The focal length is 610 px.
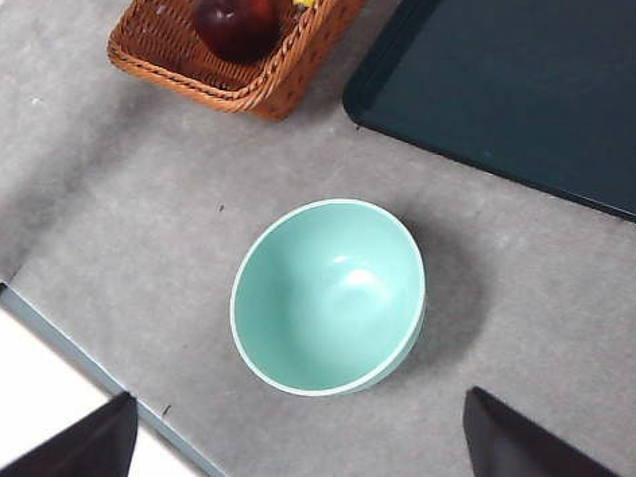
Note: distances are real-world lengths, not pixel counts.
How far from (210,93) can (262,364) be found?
208mm

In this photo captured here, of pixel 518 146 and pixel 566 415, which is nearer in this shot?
pixel 566 415

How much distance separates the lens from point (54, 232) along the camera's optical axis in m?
0.541

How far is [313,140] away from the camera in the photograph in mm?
470

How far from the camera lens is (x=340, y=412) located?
1.216 feet

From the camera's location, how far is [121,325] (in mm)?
466

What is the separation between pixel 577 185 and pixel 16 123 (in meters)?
0.547

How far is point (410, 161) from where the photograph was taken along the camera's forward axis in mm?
428

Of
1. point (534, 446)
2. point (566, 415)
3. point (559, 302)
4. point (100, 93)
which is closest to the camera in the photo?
point (534, 446)

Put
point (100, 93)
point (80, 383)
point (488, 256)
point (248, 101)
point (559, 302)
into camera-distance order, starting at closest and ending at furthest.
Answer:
point (559, 302)
point (488, 256)
point (248, 101)
point (80, 383)
point (100, 93)

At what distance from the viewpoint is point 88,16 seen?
2.189ft

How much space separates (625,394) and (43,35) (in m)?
0.671

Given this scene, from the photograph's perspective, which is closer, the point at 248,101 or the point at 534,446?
the point at 534,446

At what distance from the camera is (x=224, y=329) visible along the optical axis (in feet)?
1.408

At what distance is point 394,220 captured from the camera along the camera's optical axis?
0.345 meters

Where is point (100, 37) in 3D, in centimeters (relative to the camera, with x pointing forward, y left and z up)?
(64.1, 22.8, 21.1)

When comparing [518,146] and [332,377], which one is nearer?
[332,377]

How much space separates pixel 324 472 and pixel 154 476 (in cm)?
12.1

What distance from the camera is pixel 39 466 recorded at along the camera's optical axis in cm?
8.8

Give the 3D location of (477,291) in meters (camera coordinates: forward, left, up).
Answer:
(0.370, -0.097, -0.032)

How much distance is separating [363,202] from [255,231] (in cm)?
12.4

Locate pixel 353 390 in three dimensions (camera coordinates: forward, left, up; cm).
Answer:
(30.4, -1.8, -7.7)

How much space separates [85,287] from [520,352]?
1.128ft
